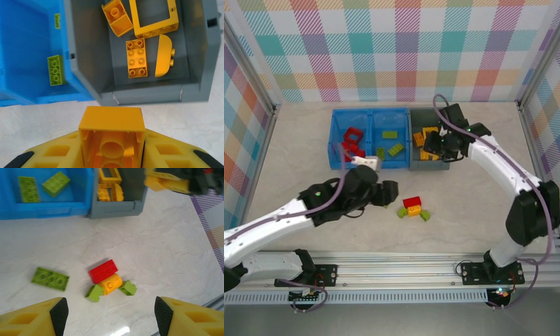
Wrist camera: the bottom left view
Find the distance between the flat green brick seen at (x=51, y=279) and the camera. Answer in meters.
0.262 meters
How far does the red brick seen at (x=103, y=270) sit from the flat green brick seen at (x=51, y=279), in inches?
4.4 inches
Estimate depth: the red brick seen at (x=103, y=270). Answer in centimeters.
31.2 centimeters
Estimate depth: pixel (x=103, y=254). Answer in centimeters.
34.6 centimeters
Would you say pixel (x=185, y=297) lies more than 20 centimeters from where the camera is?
Yep
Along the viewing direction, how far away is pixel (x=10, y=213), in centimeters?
24.3 centimeters
